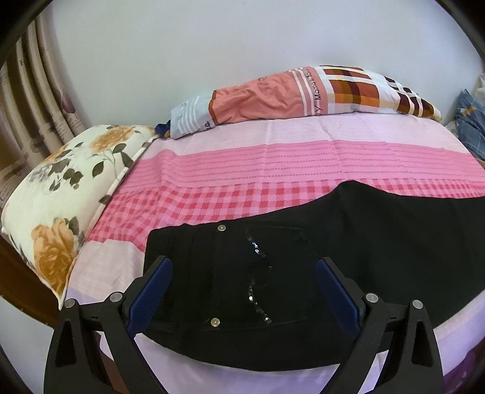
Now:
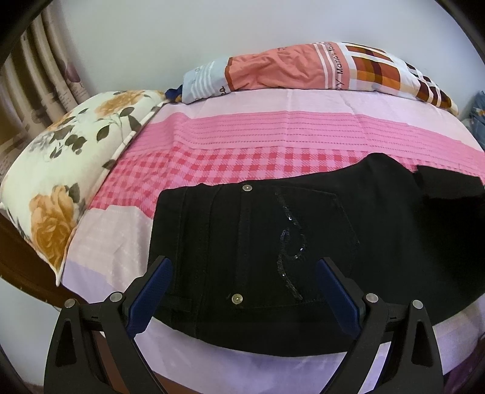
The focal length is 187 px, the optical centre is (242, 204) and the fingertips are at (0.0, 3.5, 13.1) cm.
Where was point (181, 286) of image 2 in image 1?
[166, 312]
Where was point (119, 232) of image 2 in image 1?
[115, 265]
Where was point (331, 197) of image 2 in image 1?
[297, 232]
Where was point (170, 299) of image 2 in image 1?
[157, 323]
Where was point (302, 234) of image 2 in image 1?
[270, 266]
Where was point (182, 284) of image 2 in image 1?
[166, 311]
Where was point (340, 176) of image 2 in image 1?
[307, 210]
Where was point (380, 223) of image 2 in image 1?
[346, 251]
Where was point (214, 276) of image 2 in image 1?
[194, 304]
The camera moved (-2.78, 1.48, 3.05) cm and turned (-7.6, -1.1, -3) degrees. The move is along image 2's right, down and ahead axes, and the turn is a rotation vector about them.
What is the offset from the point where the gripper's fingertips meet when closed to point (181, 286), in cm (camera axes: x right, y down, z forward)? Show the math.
Match in image 1: (166, 312)
Lens distortion: too large to triangulate
Depth by eye ≈ 15.9 cm
Right of the camera ≈ -5.8 cm
Down from the camera ≈ 7.8 cm
From the fingertips = (right, down, depth) - fingertips = (-5.8, 7.8, 15.9) - (0.0, 3.5, 13.1) = (-5.8, 4.3, 2.8) cm
If I closed now, would that point be between the fingertips? no
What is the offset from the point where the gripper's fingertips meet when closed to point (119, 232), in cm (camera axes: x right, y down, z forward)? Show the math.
Match in image 1: (115, 265)
Lens distortion: too large to triangulate
Depth by eye ≈ 25.5 cm
Right of the camera ≈ -20.2 cm
Down from the camera ≈ 4.7 cm
From the fingertips = (right, down, depth) - fingertips = (-20.2, 4.7, 25.5) - (0.0, 3.5, 13.1) = (-20.2, 1.2, 12.4) cm
If I closed now, would that point be between the fingertips? no
